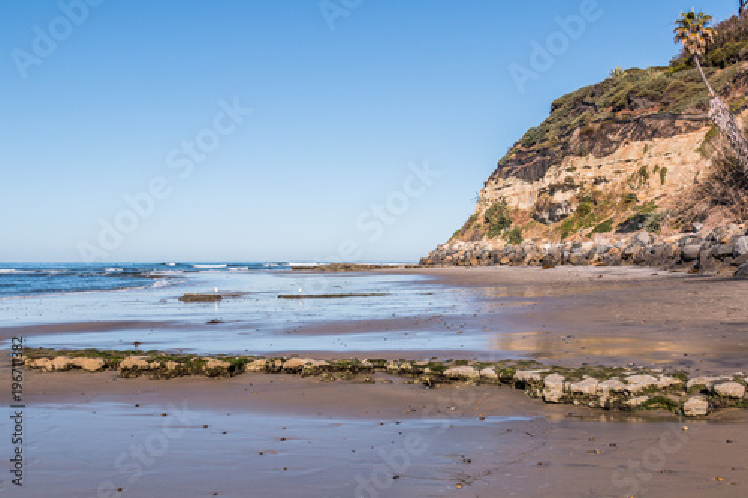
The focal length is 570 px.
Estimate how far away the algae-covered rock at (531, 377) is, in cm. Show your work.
Opposite edges: (514, 374), (547, 373)
True span ≈ 40.2 cm
Span in pixels = √((547 - 514)² + (374 - 373)²) = 33 px
Distance from the camera = focal length · true span / span in pixels = 570 · 40.2 / 33 = 694.4 cm
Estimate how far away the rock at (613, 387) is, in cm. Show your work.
Opposite edges: (597, 388), (625, 385)
True span ≈ 29.4 cm
Span in pixels = √((625 - 597)² + (388 - 385)²) = 28 px
Distance from the camera = focal length · true span / span in pixels = 570 · 29.4 / 28 = 598.5 cm
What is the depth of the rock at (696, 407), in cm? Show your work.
Opposite edges: (681, 406), (708, 406)
True span ≈ 26.0 cm
Span in pixels = 708 - 681 = 27 px
Distance from the camera = focal length · true span / span in pixels = 570 · 26.0 / 27 = 548.9 cm
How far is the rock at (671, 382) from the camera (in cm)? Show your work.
Opposite edges: (656, 386), (683, 381)
True span ≈ 28.4 cm
Span in pixels = √((683 - 656)² + (386 - 381)²) = 27 px
Distance from the camera = focal length · true span / span in pixels = 570 · 28.4 / 27 = 599.6 cm
